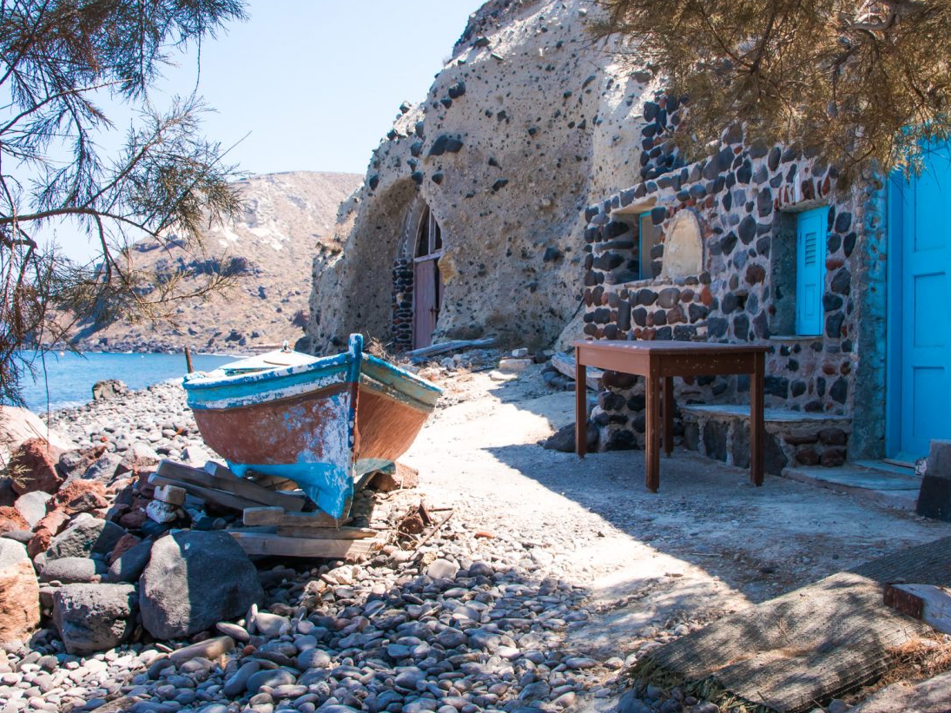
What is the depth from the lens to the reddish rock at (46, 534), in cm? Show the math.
Edges: (62, 509), (28, 553)
Actual span across the line of sight ≈ 36.9 cm
Span in pixels = √((62 - 28)² + (553 - 509)²) = 56 px
Focal length ≈ 820 px
Distance from the camera = focal length · actual span / span in pixels = 820 · 36.9 / 56 = 540.3 cm
